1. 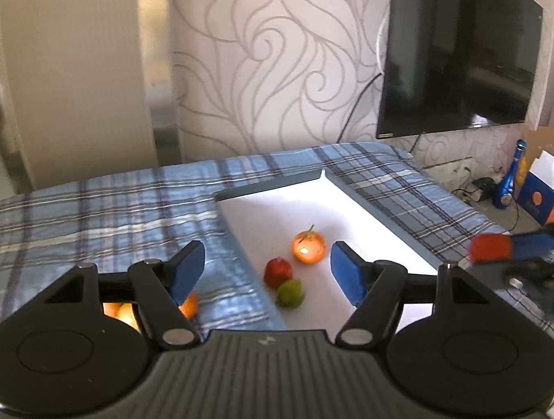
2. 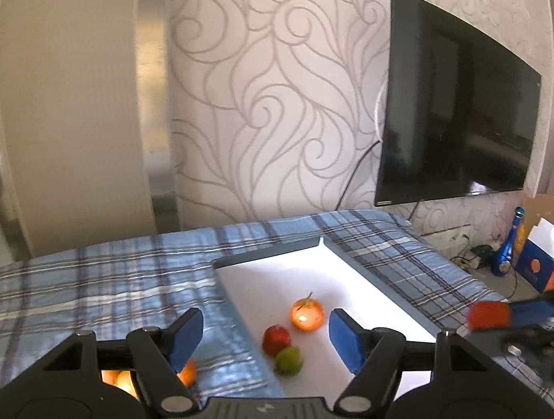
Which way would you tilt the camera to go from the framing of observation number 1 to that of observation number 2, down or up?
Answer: up
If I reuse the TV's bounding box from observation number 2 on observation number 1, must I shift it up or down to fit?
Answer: up
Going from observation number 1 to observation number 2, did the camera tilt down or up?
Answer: up
